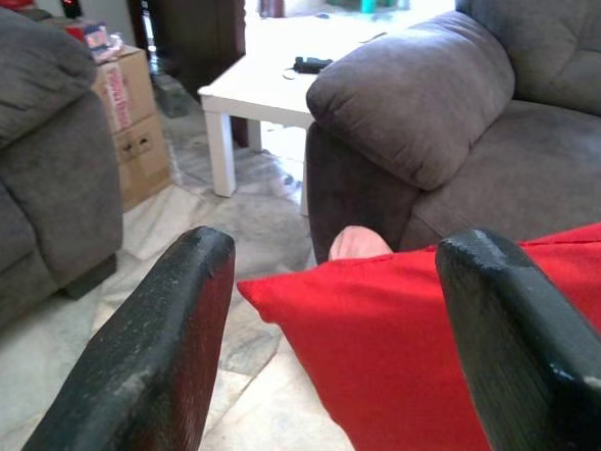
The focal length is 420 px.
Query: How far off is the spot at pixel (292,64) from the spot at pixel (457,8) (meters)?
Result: It's about 0.464 meters.
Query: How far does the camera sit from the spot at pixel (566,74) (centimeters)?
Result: Around 87.9 centimeters.
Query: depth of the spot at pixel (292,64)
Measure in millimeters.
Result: Around 1197 millimeters.
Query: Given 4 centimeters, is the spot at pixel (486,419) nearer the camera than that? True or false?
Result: false
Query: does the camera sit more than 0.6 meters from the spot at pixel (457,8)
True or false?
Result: true
